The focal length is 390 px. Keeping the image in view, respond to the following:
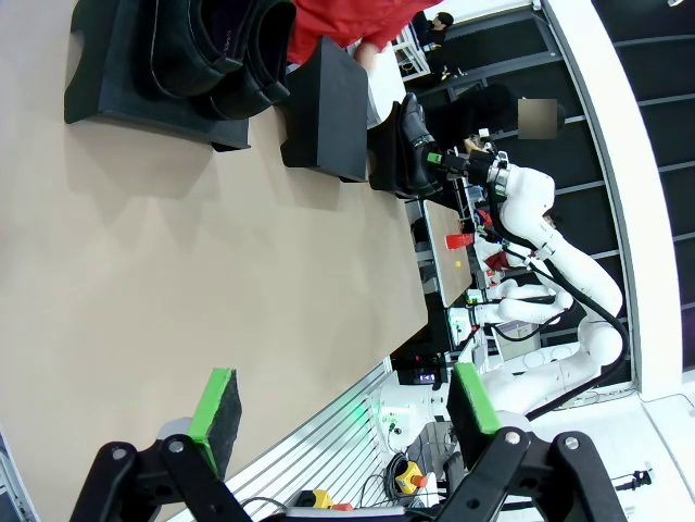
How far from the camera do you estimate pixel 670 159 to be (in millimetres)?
3436

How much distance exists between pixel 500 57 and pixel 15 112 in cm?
550.4

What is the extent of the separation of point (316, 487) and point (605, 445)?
168.17 inches

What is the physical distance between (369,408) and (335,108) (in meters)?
0.78

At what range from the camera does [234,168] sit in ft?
1.85

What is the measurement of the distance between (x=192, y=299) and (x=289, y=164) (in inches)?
12.31

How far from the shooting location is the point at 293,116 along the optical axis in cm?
63.3

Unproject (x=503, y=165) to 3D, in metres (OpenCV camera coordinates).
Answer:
(0.408, -0.257, 0.897)

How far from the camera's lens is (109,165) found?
0.35m

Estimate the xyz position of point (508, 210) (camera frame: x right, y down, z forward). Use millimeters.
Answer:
(399, -139, 861)

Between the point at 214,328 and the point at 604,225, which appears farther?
the point at 604,225

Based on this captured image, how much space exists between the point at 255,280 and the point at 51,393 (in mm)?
341

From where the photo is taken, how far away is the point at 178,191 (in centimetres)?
44.3

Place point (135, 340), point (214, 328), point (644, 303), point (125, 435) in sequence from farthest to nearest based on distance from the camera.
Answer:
1. point (644, 303)
2. point (214, 328)
3. point (135, 340)
4. point (125, 435)

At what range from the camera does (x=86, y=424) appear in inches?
10.59

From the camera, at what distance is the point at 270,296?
58.7 centimetres

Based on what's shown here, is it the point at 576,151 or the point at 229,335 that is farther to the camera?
the point at 576,151

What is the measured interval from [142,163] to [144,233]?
0.272 feet

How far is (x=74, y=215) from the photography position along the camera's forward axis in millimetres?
303

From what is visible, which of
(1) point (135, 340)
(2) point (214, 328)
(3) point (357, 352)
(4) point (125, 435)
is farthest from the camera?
(3) point (357, 352)

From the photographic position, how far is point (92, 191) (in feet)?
1.07

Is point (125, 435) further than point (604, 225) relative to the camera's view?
No

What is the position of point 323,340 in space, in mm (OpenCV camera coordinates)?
(-28, 129, 707)
